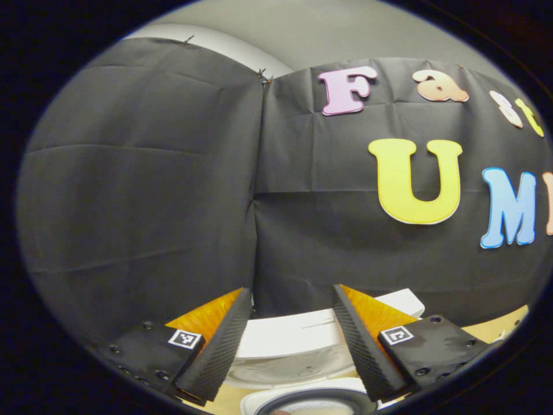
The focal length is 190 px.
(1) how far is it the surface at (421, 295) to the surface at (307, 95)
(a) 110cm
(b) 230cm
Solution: (a) 110cm
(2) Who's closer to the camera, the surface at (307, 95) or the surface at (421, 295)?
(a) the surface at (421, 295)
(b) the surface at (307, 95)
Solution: (a) the surface at (421, 295)
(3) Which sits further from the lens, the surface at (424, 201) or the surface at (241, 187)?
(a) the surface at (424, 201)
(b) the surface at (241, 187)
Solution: (b) the surface at (241, 187)
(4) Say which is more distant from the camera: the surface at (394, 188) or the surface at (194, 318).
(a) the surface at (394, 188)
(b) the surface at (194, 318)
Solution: (a) the surface at (394, 188)
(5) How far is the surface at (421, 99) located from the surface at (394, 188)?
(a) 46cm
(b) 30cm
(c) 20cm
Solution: (a) 46cm
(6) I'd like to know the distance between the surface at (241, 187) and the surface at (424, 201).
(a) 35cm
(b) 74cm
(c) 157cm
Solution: (b) 74cm
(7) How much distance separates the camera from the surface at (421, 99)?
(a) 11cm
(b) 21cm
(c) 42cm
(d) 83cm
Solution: (c) 42cm
